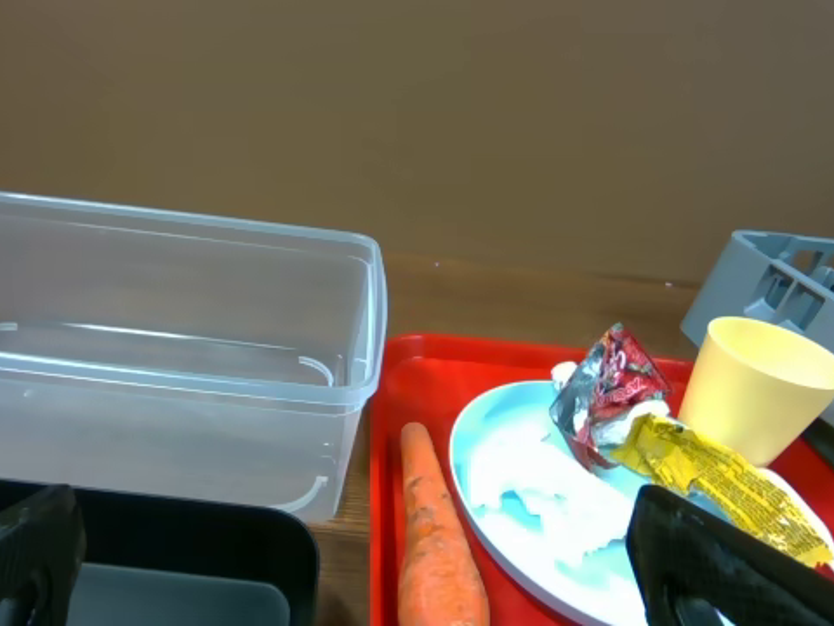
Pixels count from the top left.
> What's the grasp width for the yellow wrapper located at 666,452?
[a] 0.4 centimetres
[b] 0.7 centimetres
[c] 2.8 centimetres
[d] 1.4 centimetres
c
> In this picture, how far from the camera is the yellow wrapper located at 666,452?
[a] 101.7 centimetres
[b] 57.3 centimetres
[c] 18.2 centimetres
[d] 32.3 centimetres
d
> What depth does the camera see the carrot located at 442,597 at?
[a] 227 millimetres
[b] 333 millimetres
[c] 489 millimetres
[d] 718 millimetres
a
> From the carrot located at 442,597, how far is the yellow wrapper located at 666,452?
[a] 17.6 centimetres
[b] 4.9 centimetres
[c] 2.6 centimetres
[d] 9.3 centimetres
a
